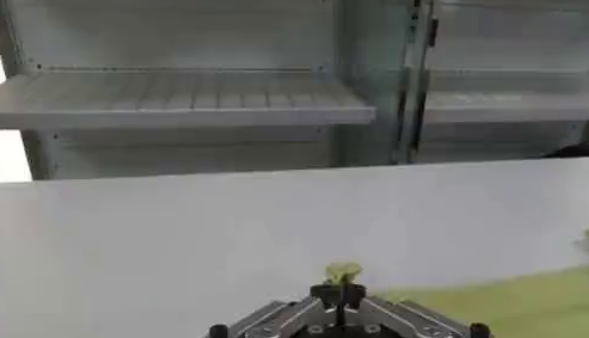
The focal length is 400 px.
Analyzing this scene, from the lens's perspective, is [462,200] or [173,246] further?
[462,200]

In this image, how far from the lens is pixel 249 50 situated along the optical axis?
1.19 meters

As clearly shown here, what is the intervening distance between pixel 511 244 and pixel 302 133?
96.3 centimetres

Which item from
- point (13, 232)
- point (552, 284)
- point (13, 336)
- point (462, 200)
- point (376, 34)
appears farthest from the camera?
point (376, 34)

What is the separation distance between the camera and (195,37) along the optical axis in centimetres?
115.7

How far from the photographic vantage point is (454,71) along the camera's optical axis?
130.5 centimetres

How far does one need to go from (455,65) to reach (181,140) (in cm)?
91.8

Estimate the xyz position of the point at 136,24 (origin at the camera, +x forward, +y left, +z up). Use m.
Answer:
(1.121, 0.429, 0.394)

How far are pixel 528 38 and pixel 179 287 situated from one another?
143.9 cm

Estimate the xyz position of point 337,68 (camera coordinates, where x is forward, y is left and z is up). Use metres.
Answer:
(1.227, -0.134, 0.307)

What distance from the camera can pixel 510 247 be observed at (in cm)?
32.1

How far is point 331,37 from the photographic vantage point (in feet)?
3.97

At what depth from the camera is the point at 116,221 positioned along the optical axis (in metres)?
0.34

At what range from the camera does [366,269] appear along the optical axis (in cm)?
29.3

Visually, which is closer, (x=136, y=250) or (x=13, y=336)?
(x=13, y=336)

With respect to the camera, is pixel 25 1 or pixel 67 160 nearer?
pixel 25 1

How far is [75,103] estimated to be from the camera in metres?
0.87

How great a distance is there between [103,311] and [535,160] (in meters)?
0.50

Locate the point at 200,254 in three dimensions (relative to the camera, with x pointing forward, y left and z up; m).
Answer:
(0.306, 0.073, -0.067)

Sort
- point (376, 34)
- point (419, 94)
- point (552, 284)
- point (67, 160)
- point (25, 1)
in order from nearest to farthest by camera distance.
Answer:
point (552, 284) → point (419, 94) → point (376, 34) → point (25, 1) → point (67, 160)

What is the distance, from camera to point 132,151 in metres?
1.21

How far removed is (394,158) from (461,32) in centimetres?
65.5

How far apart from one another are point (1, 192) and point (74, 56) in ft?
2.88
